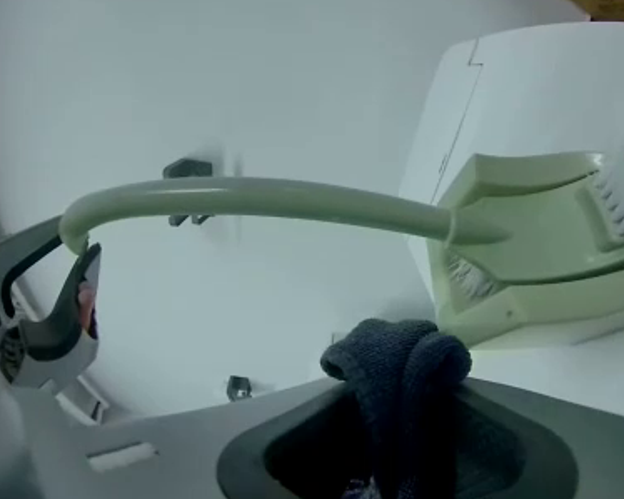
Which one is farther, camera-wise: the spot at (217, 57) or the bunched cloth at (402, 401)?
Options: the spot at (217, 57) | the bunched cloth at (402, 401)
the spot at (217, 57)
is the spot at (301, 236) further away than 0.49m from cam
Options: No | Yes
Yes
